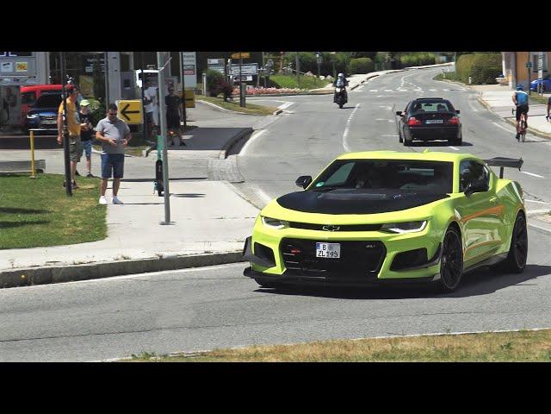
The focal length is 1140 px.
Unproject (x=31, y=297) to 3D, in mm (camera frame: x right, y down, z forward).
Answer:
(-2697, 1004, 12625)

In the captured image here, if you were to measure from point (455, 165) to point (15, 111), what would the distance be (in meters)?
31.1

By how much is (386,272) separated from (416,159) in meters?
2.23

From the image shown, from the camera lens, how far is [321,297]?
1209 centimetres

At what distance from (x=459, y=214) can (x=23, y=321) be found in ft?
15.6

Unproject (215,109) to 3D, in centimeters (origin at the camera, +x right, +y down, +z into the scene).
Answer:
(-324, -529, 6188)

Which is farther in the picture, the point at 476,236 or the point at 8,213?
the point at 8,213

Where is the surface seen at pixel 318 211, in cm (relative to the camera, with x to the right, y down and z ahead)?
(46, 5, 1201)

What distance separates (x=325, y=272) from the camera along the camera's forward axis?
11703 millimetres

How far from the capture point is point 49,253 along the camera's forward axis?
15.0 metres

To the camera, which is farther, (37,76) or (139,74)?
(139,74)

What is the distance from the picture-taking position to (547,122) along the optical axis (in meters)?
48.4

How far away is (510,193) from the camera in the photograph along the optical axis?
14047mm

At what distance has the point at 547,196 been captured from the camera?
23.5 m

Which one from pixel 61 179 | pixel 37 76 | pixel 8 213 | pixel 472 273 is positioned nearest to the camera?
pixel 472 273

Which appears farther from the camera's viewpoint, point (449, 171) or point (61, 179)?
point (61, 179)

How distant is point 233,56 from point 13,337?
58379mm

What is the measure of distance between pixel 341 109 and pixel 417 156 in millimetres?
49684

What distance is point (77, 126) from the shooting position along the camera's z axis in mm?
23469

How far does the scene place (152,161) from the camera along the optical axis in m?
31.9

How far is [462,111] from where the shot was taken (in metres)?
60.0

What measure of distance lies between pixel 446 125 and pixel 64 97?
18420mm

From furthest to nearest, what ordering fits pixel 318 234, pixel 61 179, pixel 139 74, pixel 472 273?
pixel 139 74 → pixel 61 179 → pixel 472 273 → pixel 318 234
